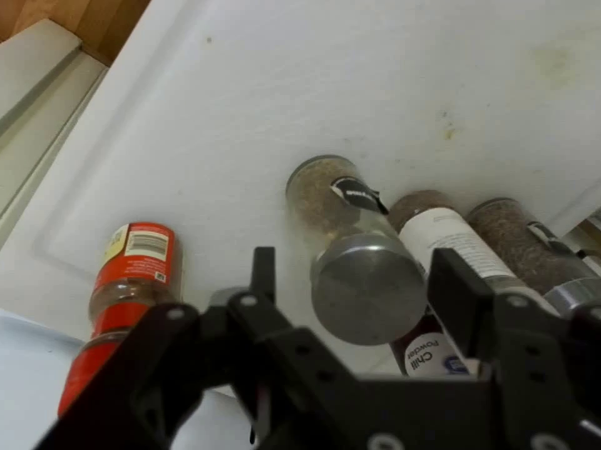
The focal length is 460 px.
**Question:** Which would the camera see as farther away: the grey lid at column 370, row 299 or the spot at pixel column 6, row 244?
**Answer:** spot at pixel column 6, row 244

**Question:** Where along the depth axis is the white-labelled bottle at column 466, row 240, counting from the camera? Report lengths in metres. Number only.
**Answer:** 0.230

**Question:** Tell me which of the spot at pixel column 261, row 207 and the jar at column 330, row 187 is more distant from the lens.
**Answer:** spot at pixel column 261, row 207

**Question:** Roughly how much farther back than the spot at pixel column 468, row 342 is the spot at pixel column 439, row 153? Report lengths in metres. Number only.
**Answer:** 0.121

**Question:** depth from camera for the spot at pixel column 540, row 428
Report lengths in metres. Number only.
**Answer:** 0.075

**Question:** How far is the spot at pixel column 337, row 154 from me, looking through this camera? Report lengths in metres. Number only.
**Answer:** 0.248

